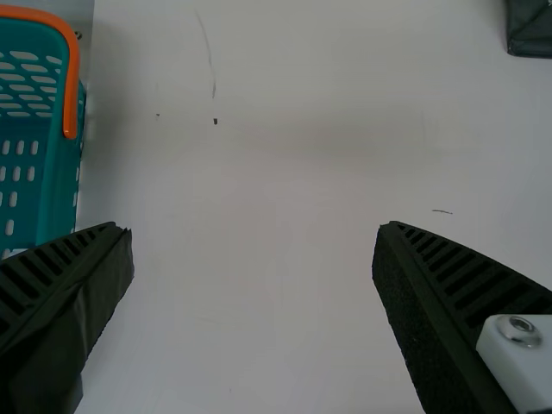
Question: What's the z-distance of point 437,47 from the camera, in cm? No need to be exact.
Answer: 40cm.

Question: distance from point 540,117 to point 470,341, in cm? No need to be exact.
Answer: 45cm.

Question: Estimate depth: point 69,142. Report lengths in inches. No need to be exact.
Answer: 11in.

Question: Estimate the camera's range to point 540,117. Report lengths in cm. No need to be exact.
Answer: 39cm.

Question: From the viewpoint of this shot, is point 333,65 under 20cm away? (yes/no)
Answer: No.

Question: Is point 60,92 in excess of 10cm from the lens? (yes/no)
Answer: Yes.

